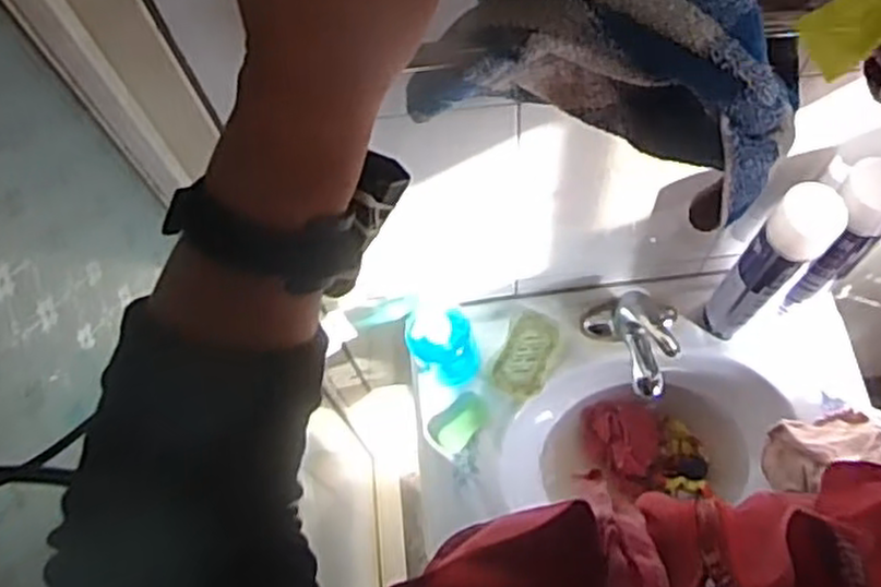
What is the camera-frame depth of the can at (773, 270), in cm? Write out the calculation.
Edge pixels: (835, 190), (709, 331)
Actual size across the view ≈ 21.2 cm
Apparent size = √((835 - 709)² + (331 - 190)²) = 189 px
Focal length ≈ 820 px
Distance from the camera = focal length × actual size / apparent size = 820 × 21.2 / 189 = 92.0 cm
